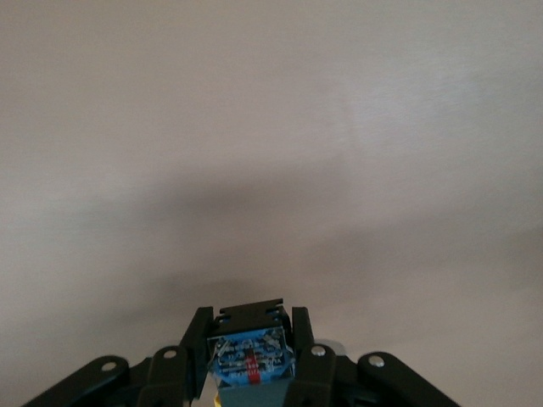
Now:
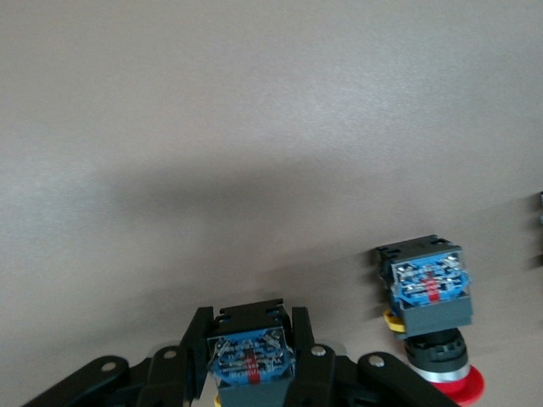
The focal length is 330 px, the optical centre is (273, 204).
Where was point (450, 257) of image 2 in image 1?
out of view
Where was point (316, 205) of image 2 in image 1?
[516, 184]
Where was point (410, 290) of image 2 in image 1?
out of view
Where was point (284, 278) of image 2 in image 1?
[484, 244]
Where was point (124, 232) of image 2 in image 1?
[354, 207]
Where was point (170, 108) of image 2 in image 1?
[403, 106]
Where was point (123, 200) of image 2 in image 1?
[356, 180]
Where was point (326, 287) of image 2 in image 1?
[518, 252]
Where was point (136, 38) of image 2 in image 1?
[381, 51]
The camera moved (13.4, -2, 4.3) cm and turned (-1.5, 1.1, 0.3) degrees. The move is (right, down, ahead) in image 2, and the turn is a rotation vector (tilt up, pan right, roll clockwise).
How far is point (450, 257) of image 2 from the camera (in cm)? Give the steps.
Same point in image 1: out of view, so can't triangulate
Estimated depth ≈ 15.1 cm
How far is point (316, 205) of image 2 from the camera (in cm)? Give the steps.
Same point in image 1: (516, 184)
Lens distortion: small
Corrected for the turn = (516, 184) rotated by (1.5, -1.1, -0.3) degrees = (507, 174)
Parallax in x = 507 - 316 = 191 px
Pixels from centre = 507 - 273 = 234 px
Depth = (focal length × move right - pixels from centre × move ahead) / parallax = (330 × 13.4 - 234 × 4.3) / 191 = (4422 - 1006.2) / 191 = 3415.8 / 191 = 17.9 cm
